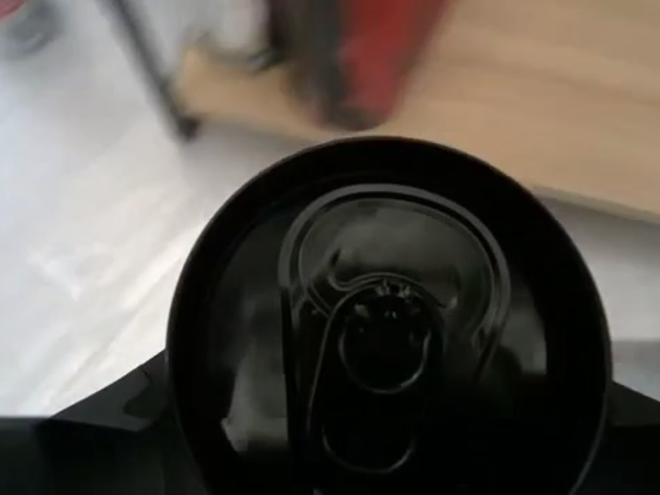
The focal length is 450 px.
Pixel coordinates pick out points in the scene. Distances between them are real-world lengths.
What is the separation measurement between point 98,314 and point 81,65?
0.158 meters

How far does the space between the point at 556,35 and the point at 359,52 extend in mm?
158

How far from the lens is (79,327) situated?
0.237 metres

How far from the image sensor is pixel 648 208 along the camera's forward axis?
0.805 feet

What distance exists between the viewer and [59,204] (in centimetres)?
25.0

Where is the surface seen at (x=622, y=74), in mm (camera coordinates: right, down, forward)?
(163, -97, 261)

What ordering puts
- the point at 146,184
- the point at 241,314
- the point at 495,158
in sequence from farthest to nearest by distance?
the point at 146,184, the point at 495,158, the point at 241,314

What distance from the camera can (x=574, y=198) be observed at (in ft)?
0.805

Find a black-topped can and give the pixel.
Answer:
[387, 323]

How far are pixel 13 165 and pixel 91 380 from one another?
137 millimetres

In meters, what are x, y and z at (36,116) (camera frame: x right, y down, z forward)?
(-0.181, -0.081, 0.259)

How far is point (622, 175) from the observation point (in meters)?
0.247

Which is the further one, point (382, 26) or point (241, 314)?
point (382, 26)

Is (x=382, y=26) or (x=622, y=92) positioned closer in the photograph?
(x=382, y=26)

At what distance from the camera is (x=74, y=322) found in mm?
238

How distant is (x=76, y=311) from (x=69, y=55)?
16.3 cm

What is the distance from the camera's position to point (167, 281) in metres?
0.249

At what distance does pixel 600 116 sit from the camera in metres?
0.253
